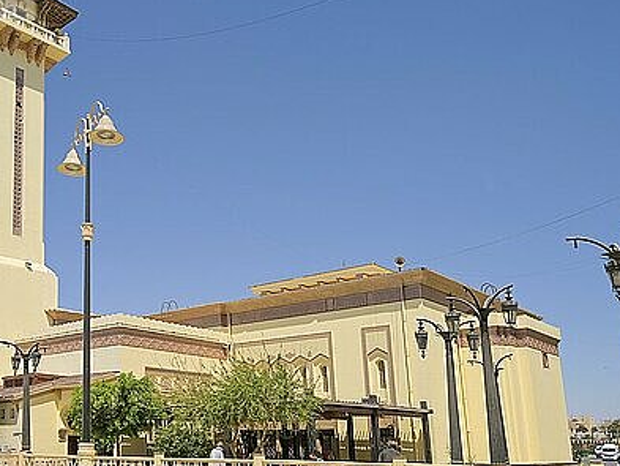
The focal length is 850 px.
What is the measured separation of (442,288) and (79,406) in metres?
16.8

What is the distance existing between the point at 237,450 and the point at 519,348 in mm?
19905

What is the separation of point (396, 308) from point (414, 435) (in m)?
5.32

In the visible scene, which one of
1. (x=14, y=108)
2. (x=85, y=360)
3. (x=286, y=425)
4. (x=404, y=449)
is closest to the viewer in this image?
(x=85, y=360)

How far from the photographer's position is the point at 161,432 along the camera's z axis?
28236 millimetres

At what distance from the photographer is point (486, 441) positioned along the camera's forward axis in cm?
3846

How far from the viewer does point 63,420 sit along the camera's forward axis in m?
33.3

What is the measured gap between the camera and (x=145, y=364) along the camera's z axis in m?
36.1

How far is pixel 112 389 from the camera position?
31.2m

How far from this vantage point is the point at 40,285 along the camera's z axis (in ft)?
141

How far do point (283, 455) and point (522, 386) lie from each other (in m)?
17.9

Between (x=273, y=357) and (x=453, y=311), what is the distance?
67.3 feet

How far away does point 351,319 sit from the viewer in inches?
1518

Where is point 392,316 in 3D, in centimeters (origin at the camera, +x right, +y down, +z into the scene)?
(353, 361, 3709)

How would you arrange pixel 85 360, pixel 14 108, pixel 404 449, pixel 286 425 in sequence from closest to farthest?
pixel 85 360 → pixel 286 425 → pixel 404 449 → pixel 14 108

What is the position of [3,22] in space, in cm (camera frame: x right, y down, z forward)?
(-1600, -1097, 4380)

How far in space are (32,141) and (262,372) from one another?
23.9m

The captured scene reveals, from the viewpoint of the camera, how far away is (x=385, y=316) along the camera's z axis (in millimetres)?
37332

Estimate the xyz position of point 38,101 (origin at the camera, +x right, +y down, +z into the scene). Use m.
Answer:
(-14.82, -7.15, 45.88)

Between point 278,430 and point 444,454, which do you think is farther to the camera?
point 444,454

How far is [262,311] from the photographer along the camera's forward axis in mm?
41741

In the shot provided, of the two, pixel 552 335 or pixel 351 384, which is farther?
pixel 552 335

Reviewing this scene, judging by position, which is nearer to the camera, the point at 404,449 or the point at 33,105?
the point at 404,449
